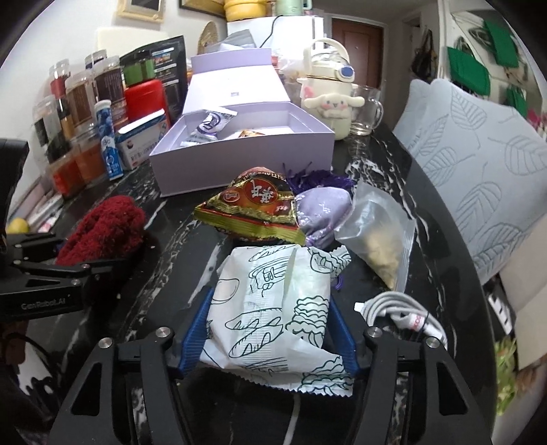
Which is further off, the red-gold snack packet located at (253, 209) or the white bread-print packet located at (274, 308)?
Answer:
The red-gold snack packet.
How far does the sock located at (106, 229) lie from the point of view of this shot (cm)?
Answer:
Roughly 14 cm.
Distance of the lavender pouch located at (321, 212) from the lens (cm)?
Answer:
Roughly 14 cm.
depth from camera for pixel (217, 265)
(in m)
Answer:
Roughly 0.16 m.
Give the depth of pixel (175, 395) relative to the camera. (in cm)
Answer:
Roughly 5 cm.
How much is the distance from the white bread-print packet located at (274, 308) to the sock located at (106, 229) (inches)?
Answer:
Roughly 6 in.
